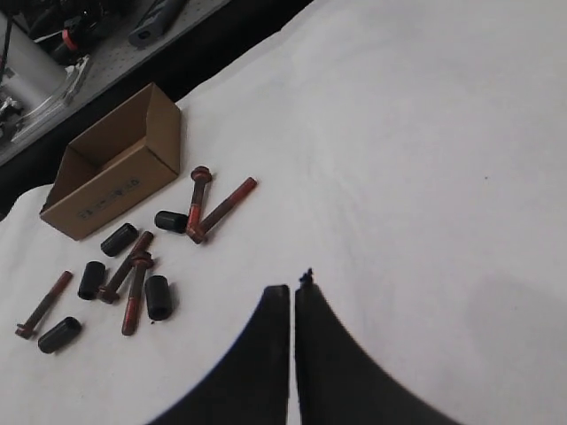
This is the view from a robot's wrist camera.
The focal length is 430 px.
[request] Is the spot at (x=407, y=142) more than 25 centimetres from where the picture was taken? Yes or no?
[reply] yes
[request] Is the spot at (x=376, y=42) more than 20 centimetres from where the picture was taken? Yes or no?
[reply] yes
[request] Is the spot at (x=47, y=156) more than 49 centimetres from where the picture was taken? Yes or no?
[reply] yes
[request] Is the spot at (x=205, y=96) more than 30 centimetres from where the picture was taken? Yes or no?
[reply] yes
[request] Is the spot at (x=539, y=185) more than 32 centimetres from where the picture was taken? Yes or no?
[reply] no
